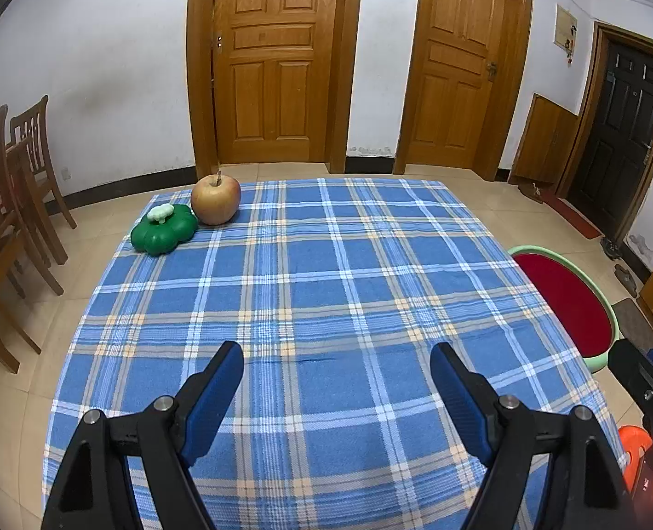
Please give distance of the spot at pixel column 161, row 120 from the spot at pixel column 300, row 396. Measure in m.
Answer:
1.824 m
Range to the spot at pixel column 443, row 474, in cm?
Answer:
14.5 cm
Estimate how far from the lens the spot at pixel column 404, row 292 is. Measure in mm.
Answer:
282 mm
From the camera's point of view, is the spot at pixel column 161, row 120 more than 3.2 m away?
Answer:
no
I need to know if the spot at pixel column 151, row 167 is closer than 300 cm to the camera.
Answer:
yes
